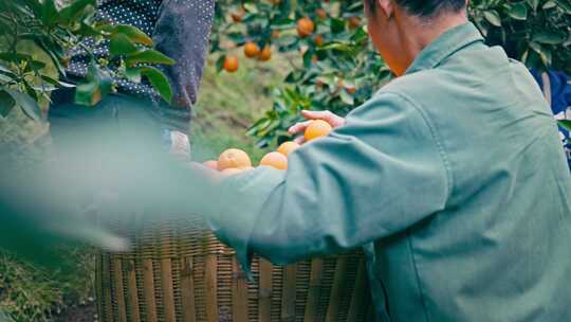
How far is the jacket collar from me, looking through this camera (feet)? Just the number.
Answer: 7.6
